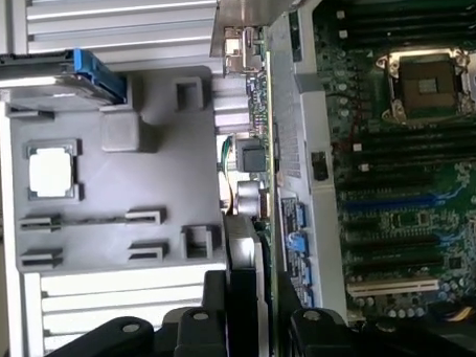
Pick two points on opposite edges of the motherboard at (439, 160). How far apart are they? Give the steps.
Real size ≈ 30.8 cm
Endpoints: (431, 0), (447, 302)
Size in the image = √((447 - 431)² + (302 - 0)²) = 302 px
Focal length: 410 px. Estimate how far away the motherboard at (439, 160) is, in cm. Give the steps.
Depth = focal length × real size / size in the image = 410 × 30.8 / 302 = 41.8 cm
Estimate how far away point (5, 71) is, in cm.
29.5
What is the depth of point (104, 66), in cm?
33.9
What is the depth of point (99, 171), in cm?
44.0
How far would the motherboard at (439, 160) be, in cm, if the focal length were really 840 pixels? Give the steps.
Depth = focal length × real size / size in the image = 840 × 30.8 / 302 = 85.7 cm
